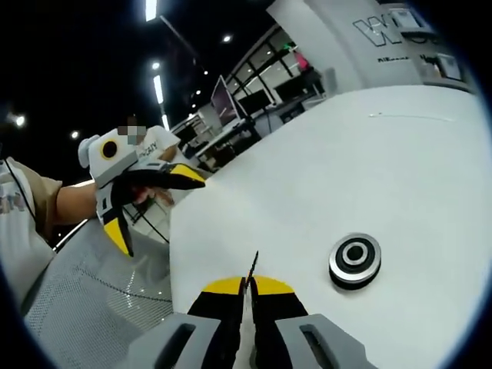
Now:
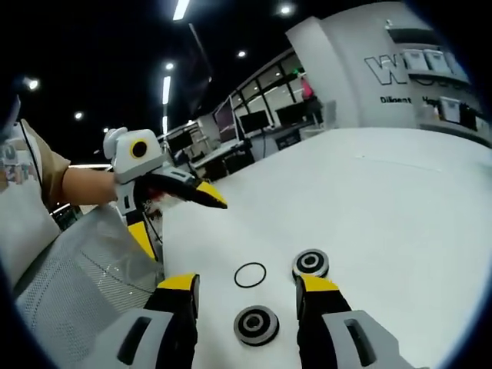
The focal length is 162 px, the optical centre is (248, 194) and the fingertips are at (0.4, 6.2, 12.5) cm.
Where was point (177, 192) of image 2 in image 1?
[156, 183]
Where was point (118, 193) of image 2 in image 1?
[97, 198]
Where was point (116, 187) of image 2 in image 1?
[96, 192]
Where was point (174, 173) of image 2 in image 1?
[149, 164]
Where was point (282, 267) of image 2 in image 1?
[313, 263]
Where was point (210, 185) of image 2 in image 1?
[186, 167]
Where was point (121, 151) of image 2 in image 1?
[92, 156]
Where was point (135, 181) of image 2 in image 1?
[113, 182]
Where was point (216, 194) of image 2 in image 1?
[192, 173]
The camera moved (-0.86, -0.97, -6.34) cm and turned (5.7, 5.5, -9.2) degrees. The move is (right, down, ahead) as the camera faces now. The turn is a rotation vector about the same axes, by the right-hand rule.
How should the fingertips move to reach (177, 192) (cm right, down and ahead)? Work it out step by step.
Same point in image 1: (156, 183)
Lens distortion: noticeable, but triangulation still works here
With the camera's turn undone = (156, 183) rotated by (-5.7, -5.5, 9.2) degrees = (137, 182)
Shift in x = 137 - 177 = -40 px
Pixels from centre = 137 - 248 = -111 px
Depth = (focal length * move right - pixels from centre * move ahead) / shift = (162 * (-0.86) - (-111) * (-6.34)) / (-40) = (-139.32 - 703.74) / (-40) = -843.06 / (-40) = 21.1 cm
Right of the camera: about -9.9 cm
Down from the camera: about -0.3 cm
From the fingertips = (right, down, depth) - fingertips = (-9.9, -0.3, 21.1) - (0.4, 6.2, 12.5) = (-10.3, -6.5, 8.6) cm
Between the fingers? no
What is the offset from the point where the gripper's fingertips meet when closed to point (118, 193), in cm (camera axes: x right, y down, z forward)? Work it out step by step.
Same point in image 1: (97, 198)
Lens distortion: too large to triangulate
Depth by eye: about 17.2 cm
Right of the camera: about -18.1 cm
Down from the camera: about -0.2 cm
From the fingertips = (right, down, depth) - fingertips = (-18.1, -0.2, 17.2) - (0.4, 6.2, 12.5) = (-18.5, -6.4, 4.7) cm
Between the fingers? no
